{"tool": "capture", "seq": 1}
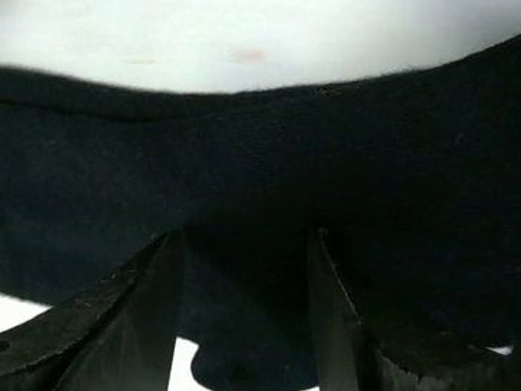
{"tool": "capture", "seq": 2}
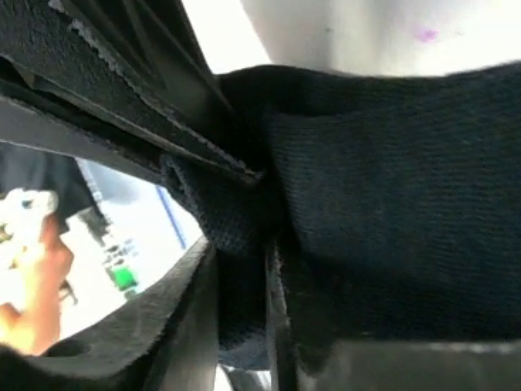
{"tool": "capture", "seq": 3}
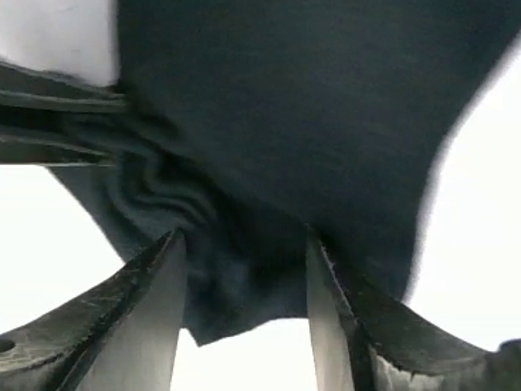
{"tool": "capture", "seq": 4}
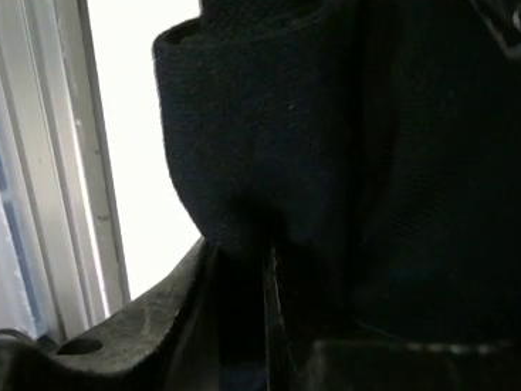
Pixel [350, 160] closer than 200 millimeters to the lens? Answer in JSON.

{"estimate": true}

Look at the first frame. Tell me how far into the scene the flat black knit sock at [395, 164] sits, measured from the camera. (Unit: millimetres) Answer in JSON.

{"estimate_mm": 118}

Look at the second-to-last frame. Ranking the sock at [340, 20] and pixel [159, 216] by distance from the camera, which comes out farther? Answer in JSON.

{"estimate": "pixel [159, 216]"}

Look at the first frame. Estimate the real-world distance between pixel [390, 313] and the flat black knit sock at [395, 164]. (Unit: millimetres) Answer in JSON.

{"estimate_mm": 39}

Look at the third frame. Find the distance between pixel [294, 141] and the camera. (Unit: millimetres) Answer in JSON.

{"estimate_mm": 133}

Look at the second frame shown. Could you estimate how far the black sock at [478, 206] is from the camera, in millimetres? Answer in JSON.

{"estimate_mm": 92}

